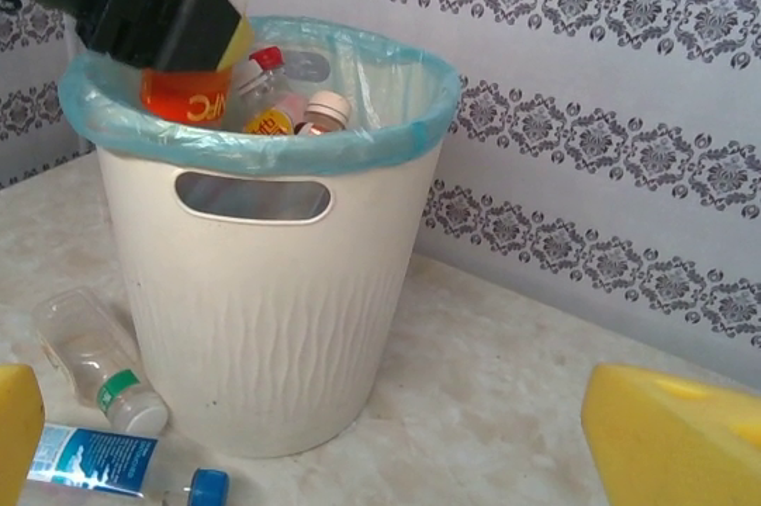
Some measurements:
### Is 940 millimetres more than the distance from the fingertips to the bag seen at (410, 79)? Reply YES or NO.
YES

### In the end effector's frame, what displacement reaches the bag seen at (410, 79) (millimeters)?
right: 84 / down: 51 / forward: 386

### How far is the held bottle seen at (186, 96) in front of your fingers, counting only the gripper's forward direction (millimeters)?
250

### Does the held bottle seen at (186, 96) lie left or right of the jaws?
left

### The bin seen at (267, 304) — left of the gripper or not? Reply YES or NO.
YES

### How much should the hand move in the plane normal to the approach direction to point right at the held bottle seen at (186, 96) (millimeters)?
left: 74 / down: 24

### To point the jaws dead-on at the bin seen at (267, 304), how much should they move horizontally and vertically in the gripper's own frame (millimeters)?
left: 28 / down: 156

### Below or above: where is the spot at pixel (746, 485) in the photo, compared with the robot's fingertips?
below

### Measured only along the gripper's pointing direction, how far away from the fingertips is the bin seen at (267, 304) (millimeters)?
223

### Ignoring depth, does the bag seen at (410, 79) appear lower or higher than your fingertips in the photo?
higher

